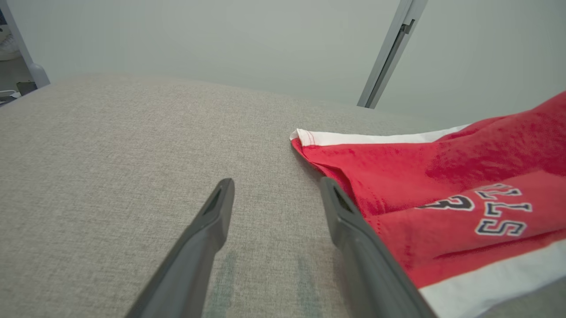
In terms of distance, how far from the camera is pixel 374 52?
57.9cm

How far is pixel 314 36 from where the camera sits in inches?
21.61

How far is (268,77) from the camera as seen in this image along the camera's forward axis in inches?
24.01

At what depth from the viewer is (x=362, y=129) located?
29.7 centimetres

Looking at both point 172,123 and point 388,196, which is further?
point 172,123

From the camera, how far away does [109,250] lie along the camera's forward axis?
0.131 meters

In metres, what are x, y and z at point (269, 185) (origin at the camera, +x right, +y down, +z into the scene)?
(-0.012, 0.014, 0.187)

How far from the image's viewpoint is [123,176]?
0.172 metres

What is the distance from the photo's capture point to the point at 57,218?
13.9 centimetres

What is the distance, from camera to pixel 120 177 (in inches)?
6.73

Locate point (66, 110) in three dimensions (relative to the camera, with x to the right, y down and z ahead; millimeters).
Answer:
(-242, -67, 232)

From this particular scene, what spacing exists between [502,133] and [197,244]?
0.253m

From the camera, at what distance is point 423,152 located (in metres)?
0.215

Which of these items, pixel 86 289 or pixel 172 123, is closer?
pixel 86 289

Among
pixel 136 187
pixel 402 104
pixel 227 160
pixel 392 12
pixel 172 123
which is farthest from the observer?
pixel 402 104

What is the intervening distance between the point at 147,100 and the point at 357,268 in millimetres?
304

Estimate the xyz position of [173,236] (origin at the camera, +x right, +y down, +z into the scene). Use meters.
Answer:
(-0.072, 0.045, 0.143)

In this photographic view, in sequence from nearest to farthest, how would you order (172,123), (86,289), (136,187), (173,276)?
(173,276) < (86,289) < (136,187) < (172,123)

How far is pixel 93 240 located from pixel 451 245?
21.8 centimetres

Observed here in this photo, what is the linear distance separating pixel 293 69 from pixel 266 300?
1.950ft

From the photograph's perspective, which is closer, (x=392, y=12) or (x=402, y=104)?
(x=392, y=12)

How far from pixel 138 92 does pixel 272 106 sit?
0.180 meters

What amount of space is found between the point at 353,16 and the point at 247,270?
24.52 inches
